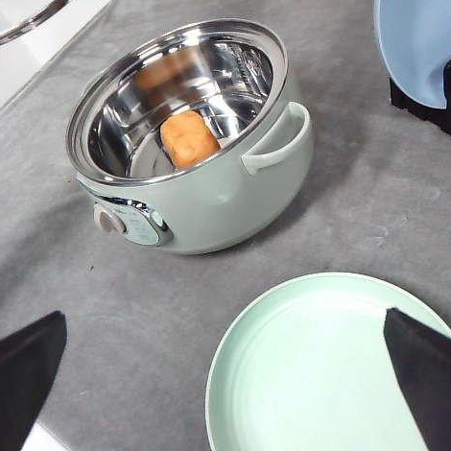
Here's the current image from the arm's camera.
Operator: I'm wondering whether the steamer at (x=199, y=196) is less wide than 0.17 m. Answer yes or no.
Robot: no
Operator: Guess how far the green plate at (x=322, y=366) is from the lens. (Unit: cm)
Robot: The green plate at (x=322, y=366) sits about 35.8 cm away.
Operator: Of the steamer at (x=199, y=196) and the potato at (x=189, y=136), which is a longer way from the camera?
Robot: The potato lies farther out.
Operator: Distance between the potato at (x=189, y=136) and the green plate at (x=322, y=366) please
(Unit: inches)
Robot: Estimated: 9.9 in.
